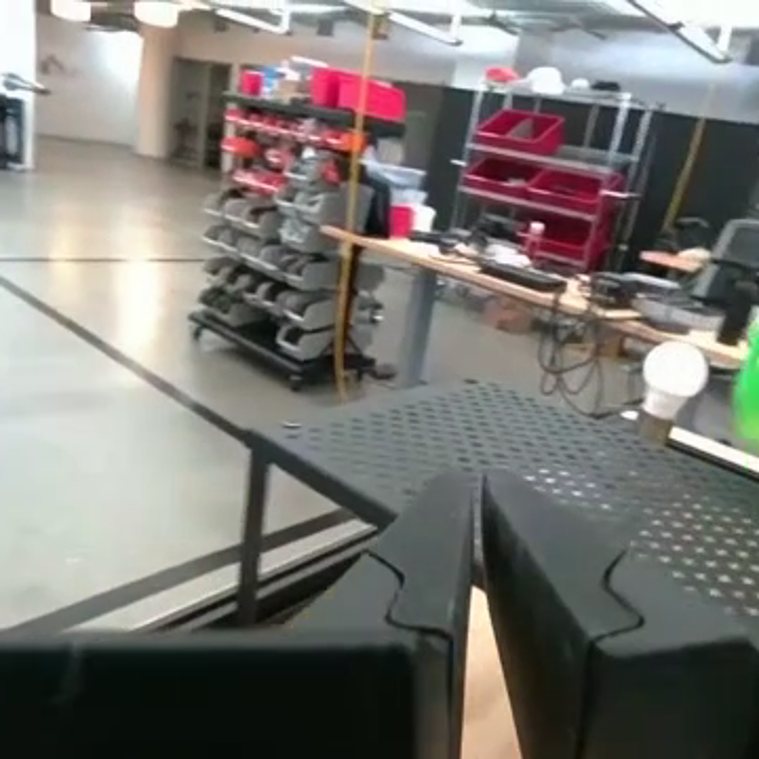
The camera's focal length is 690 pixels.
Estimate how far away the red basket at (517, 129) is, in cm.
525.9
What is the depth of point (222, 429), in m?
2.647
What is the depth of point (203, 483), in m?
2.223
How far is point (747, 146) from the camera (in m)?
4.402
